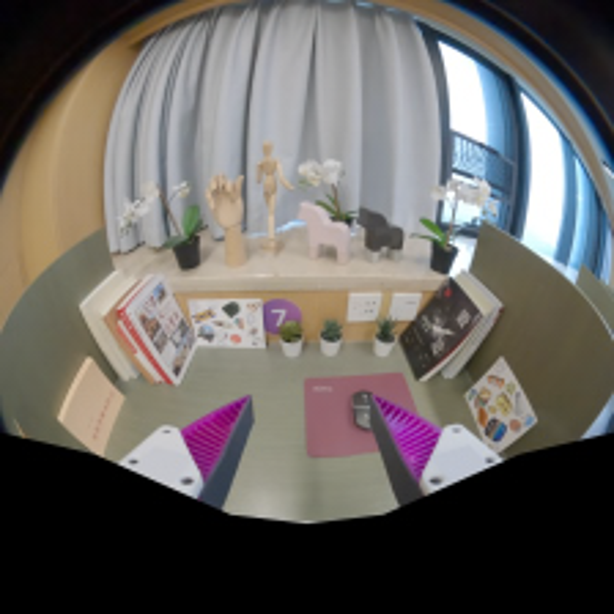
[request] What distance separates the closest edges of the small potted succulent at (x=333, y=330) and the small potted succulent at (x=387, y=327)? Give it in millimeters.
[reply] 86 millimetres.
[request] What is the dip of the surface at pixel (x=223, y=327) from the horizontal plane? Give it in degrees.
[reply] 81 deg.
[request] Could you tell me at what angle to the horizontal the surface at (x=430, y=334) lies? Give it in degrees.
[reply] 64 deg.
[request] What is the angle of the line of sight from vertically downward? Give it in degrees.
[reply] 56 deg.
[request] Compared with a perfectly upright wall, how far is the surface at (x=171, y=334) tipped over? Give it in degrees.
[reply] 13 deg.
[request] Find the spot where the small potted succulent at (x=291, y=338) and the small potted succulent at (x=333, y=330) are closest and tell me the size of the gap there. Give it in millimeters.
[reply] 45 millimetres.
